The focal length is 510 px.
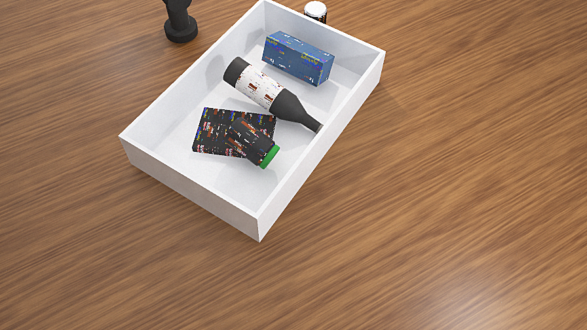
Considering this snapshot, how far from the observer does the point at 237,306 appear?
3.661ft

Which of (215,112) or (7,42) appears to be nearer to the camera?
(215,112)

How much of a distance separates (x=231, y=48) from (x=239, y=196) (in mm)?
454

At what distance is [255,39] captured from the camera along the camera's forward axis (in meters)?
1.554

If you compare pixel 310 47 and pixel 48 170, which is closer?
pixel 48 170

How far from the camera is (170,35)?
152.5cm

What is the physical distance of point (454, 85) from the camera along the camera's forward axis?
147.4 cm

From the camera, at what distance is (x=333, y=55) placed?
4.693 feet

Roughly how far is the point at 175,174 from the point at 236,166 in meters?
0.179

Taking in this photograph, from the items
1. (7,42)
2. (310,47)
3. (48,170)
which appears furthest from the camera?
(7,42)

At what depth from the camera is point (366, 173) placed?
4.288 ft

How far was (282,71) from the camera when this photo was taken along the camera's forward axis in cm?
148.9

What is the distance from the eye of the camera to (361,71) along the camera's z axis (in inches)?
57.86

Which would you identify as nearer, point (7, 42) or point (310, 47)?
point (310, 47)

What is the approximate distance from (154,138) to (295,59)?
43.6 cm

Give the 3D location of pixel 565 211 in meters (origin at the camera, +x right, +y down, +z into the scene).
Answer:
(0.664, 0.113, 1.256)

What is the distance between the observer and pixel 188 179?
3.794 ft

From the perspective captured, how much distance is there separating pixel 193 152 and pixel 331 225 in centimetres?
40.7

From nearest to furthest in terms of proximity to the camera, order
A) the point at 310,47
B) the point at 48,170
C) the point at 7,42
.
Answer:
the point at 48,170 → the point at 310,47 → the point at 7,42

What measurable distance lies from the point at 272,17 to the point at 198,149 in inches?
18.82

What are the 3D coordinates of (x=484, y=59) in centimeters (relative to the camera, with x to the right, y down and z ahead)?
(57.0, -31.6, 153.2)

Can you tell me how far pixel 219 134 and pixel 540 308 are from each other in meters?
0.859

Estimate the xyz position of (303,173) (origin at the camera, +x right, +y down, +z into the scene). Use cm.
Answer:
(2.5, 2.0, 124.3)
